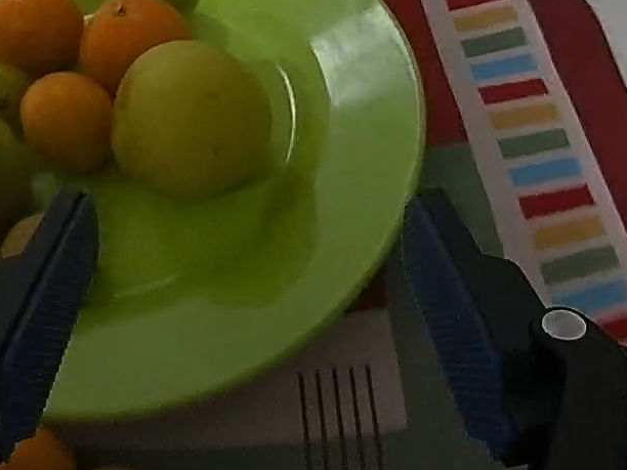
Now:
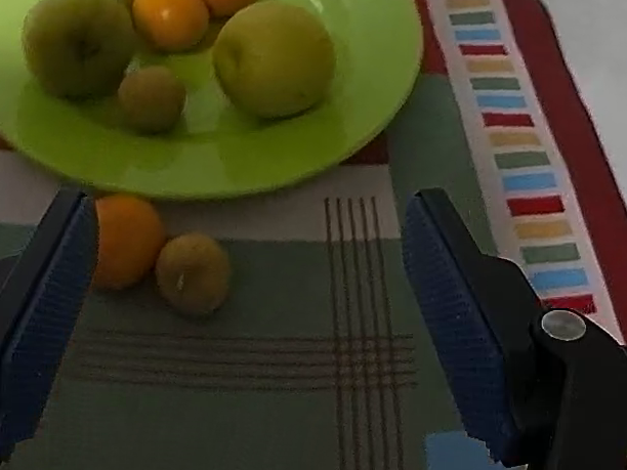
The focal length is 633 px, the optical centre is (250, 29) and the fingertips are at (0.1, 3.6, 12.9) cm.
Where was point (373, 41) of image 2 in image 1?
[359, 115]
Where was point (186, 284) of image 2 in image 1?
out of view
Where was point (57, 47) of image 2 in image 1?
out of view
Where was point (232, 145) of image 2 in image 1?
[172, 317]
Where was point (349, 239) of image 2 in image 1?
[335, 434]
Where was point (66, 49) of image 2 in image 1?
out of view
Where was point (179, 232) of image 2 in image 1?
[97, 463]
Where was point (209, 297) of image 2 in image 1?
out of view
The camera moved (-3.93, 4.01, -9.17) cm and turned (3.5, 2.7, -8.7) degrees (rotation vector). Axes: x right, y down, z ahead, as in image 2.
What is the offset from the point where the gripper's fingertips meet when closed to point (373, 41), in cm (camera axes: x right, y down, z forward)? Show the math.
Same point in image 1: (359, 115)
Lens distortion: small
Without the rotation = (359, 115) rotated by (-3.5, -2.7, 8.7) degrees = (312, 167)
Disparity in y = 167 − 41 = 126 px
Pixels from centre = 167 − 29 = 138 px
Depth = (focal length × move down − pixels from centre × move ahead) / disparity = (633 × 4.01 − 138 × (-9.17)) / 126 = (2538.33 − (-1265.46)) / 126 = 3803.79 / 126 = 30.2 cm
Right of the camera = (x − centre x) × depth / focal length = (373 − 250) × 30.2 / 633 = 5.9 cm
Down from the camera = (y − centre y) × depth / focal length = (41 − 29) × 30.2 / 633 = 0.6 cm
From the fingertips = (right, down, depth) − fingertips = (5.9, 0.6, 30.2) − (0.1, 3.6, 12.9) = (5.8, -3.0, 17.3) cm
If I closed now, would that point be between the fingertips? no
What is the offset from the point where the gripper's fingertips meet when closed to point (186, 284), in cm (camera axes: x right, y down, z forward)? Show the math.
Same point in image 1: out of view, so can't triangulate
Depth by eye ≈ 19.4 cm
Right of the camera ≈ -2.1 cm
Down from the camera ≈ 8.3 cm
From the fingertips = (right, down, depth) − fingertips = (-2.1, 8.3, 19.4) − (0.1, 3.6, 12.9) = (-2.2, 4.7, 6.5) cm
If I closed now, would that point be between the fingertips? no
